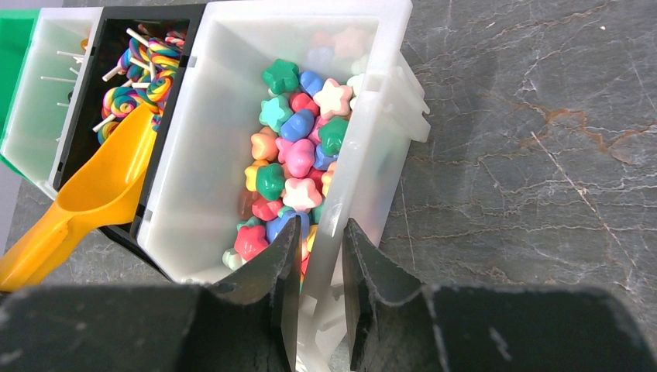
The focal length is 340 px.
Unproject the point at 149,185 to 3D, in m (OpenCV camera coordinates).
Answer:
(-0.100, -0.001, 0.188)

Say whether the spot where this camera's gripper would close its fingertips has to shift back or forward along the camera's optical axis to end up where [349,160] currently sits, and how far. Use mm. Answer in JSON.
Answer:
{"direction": "back", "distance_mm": 20}

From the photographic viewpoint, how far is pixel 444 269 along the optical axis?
0.590 feet

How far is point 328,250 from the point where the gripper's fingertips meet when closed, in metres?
0.022

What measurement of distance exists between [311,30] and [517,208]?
0.135 meters

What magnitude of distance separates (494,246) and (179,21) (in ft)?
0.728

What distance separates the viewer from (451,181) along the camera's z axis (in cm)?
18.4

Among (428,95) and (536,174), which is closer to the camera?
(536,174)

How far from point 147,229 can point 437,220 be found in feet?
0.526

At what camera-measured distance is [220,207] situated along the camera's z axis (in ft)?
0.719

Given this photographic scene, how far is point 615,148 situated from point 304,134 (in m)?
0.155

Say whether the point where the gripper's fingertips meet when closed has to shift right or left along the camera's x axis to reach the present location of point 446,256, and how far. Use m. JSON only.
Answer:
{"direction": "right", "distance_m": 0.066}

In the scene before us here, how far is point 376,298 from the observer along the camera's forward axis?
0.216 feet

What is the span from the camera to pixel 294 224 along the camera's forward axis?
0.132m

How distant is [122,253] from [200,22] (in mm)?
249

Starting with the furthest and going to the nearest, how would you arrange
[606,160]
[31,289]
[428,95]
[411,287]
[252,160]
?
[252,160]
[428,95]
[606,160]
[411,287]
[31,289]

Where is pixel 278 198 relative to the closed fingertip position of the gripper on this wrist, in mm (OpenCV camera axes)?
(-30, -10, 69)

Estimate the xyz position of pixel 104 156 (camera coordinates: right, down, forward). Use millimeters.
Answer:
(-159, -22, 238)

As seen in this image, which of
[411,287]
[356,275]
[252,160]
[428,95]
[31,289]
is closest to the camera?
[31,289]

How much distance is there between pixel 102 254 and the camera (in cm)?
34.5

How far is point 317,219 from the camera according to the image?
0.201 m

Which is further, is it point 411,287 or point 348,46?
point 348,46

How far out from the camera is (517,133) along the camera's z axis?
0.171m

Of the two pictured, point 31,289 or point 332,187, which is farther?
point 332,187

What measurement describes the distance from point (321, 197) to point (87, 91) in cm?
19.6

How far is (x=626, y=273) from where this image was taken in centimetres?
14.3

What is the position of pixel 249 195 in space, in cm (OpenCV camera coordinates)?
(-5.3, 0.6, 22.9)
